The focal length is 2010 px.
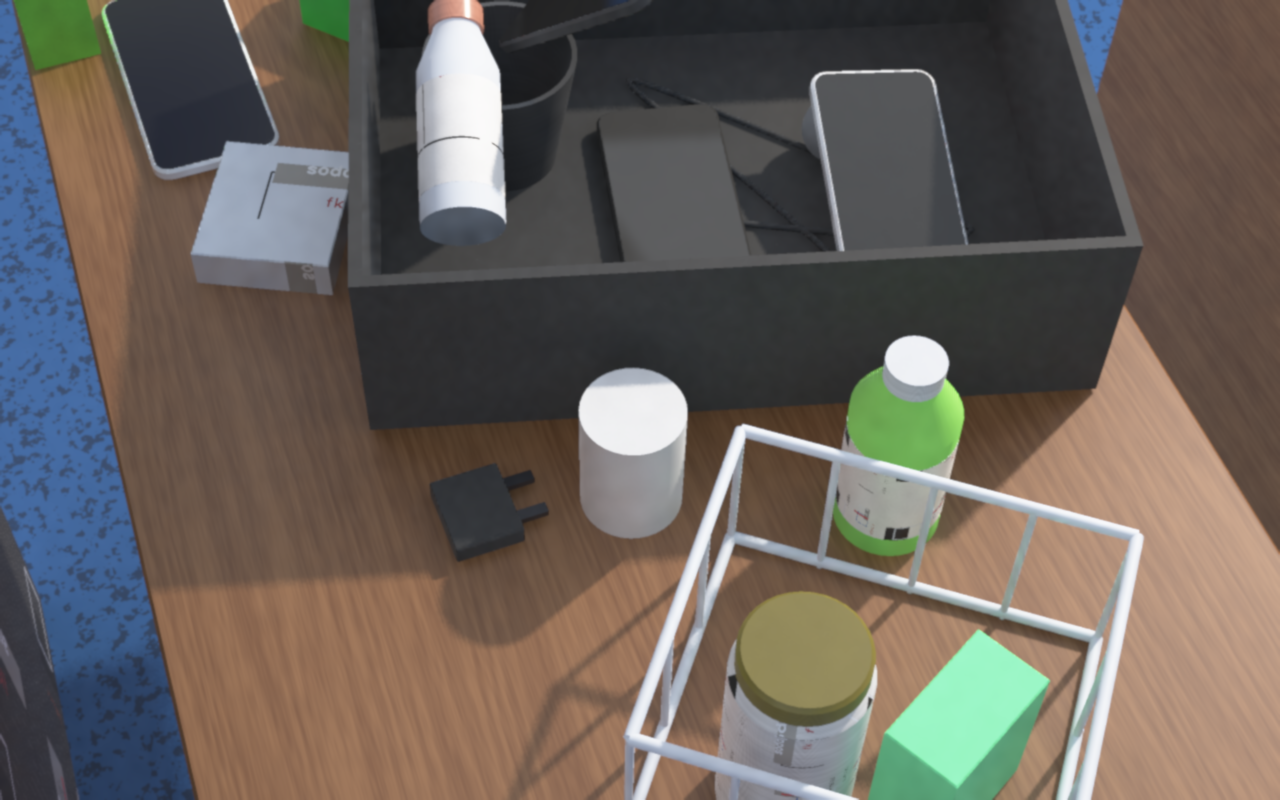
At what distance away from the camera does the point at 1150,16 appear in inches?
66.14

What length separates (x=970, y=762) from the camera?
2.871ft

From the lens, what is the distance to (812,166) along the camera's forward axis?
1204 mm

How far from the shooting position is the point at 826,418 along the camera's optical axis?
1098 millimetres

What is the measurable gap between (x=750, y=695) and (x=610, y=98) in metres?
0.500

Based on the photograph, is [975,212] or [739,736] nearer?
[739,736]

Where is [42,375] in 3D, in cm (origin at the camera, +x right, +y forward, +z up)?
(-60.4, 202.7, 2.5)

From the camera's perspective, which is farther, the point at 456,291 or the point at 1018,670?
the point at 456,291

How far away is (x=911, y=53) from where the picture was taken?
1263mm

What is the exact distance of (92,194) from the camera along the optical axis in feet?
3.894

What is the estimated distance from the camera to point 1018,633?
101.9cm

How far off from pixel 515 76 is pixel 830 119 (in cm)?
19.1

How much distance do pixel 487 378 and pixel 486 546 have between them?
90mm

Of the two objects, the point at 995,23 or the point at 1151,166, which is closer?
the point at 995,23

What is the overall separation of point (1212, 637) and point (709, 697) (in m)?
0.259

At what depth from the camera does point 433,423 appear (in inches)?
42.72

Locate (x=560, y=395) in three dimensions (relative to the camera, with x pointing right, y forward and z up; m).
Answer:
(-0.043, 1.074, 0.002)
